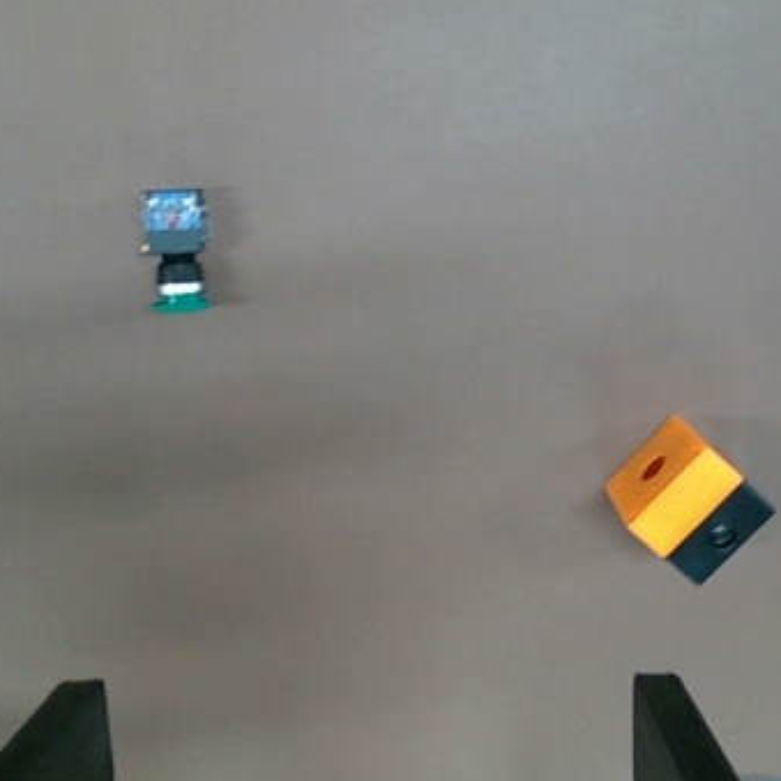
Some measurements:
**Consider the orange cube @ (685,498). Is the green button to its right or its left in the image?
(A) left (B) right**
(A)

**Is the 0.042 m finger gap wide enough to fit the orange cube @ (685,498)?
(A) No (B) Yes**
(A)

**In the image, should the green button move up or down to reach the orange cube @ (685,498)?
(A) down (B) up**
(A)

